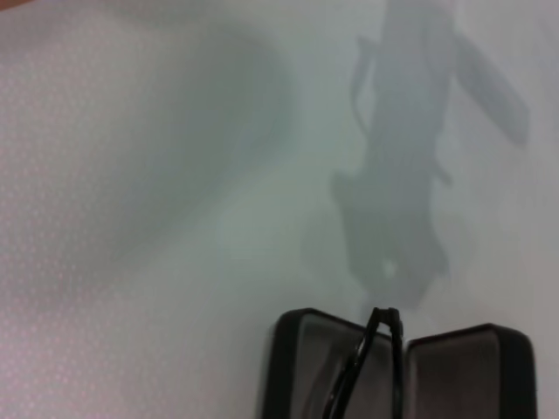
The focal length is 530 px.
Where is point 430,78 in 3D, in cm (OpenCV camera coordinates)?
(9.5, -8.8, 35.1)

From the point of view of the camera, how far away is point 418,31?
0.357 metres

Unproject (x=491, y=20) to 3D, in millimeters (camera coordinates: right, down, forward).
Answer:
(161, -149, 417)

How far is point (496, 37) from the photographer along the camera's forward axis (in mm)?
415

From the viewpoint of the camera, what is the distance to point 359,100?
0.306 m

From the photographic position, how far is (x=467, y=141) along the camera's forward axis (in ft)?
1.176

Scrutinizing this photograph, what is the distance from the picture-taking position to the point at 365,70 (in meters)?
0.316

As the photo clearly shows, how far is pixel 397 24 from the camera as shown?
1.133 feet

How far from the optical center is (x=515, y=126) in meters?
0.400

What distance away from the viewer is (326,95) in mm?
290

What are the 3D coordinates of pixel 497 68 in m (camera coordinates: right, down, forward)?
(0.161, -0.108, 0.404)

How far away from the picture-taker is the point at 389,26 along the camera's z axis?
34.0 cm
